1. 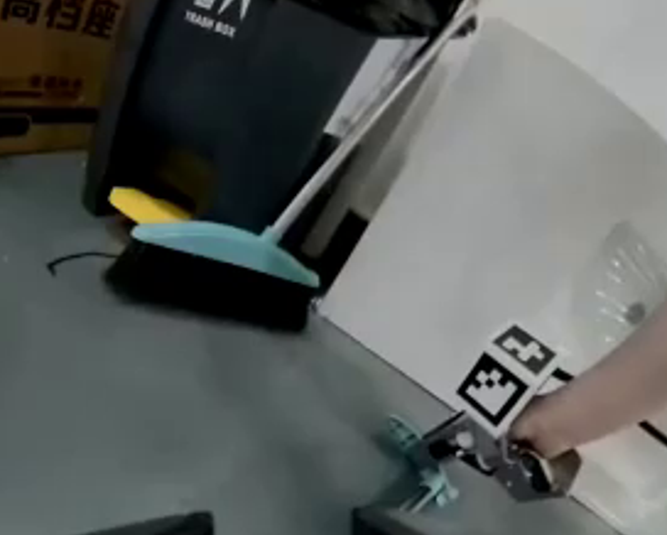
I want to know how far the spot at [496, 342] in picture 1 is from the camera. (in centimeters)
It's about 34.5 centimeters away.
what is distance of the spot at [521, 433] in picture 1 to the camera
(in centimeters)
Roughly 31.7 centimeters from the viewpoint.
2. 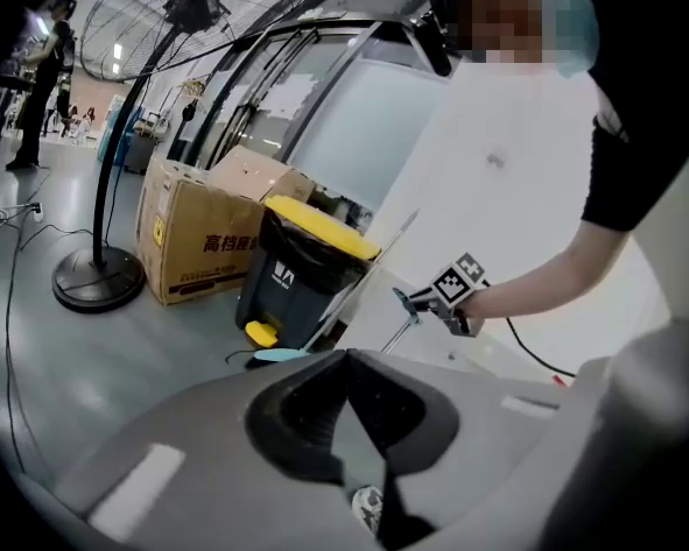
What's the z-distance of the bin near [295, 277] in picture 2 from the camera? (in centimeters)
Close to 51.6 centimeters.
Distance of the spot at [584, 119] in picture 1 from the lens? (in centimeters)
Maybe 43.5 centimeters.
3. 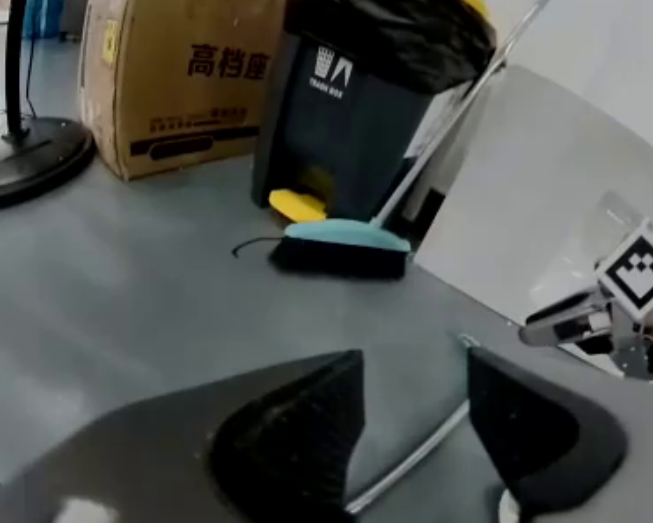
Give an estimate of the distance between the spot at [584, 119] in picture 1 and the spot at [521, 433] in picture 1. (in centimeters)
Roughly 39.1 centimeters.
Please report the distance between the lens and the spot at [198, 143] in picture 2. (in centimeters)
That's 142.6 centimeters.
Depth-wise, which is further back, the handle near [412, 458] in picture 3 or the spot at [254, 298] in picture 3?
The spot at [254, 298] in picture 3, it's more distant.
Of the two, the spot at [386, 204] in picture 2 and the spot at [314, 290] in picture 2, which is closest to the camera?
The spot at [314, 290] in picture 2, by the look of it.
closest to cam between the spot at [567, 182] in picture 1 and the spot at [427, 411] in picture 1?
Closer: the spot at [567, 182] in picture 1
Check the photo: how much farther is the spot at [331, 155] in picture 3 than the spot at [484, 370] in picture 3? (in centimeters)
by 38.9 centimeters
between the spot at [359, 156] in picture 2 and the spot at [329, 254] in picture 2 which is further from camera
It's the spot at [359, 156] in picture 2.
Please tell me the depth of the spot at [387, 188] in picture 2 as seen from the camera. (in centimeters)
The camera is 103.2 centimeters from the spot at [387, 188] in picture 2.
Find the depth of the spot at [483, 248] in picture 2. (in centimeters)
Looks like 64.7 centimeters.
